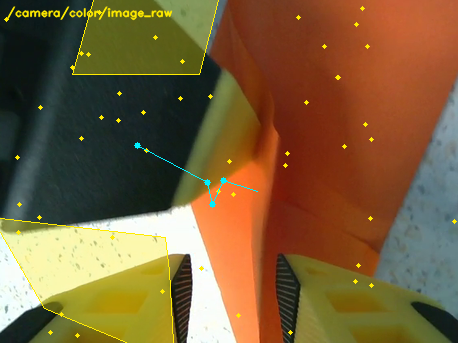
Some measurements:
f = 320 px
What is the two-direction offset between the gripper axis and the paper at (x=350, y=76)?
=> right: 4.3 cm, up: 4.6 cm
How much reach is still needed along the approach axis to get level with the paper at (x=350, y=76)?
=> 4.8 cm
